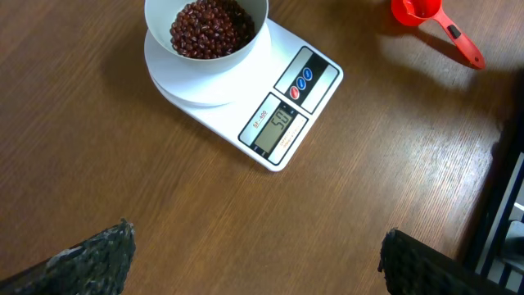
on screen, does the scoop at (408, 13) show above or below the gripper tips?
In the picture, the scoop at (408, 13) is above the gripper tips.

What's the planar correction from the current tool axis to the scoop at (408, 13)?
The sideways and vertical offset from the gripper's axis to the scoop at (408, 13) is 0.18 m to the right and 0.08 m up.

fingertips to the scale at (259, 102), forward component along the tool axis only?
Projected onto the approach axis, the distance from the fingertips to the scale comes to 0.23 m.

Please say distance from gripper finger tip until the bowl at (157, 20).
Right now, the bowl is 0.26 m from the gripper tips.

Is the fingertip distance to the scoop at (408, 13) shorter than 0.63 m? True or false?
true

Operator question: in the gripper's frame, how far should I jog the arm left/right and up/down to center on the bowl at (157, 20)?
To line the gripper up with the bowl at (157, 20) in its own frame, it should move 0.11 m to the left and 0.07 m up.

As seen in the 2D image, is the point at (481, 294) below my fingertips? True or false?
True.

